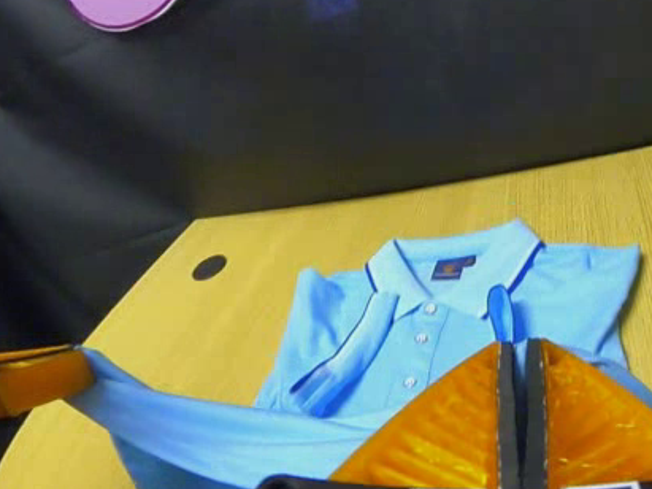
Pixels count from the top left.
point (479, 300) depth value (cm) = 39.2
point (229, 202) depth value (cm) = 70.8
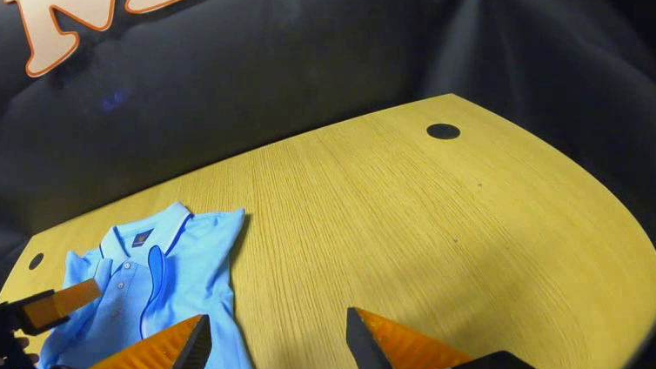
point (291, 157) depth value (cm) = 42.8
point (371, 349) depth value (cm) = 10.0
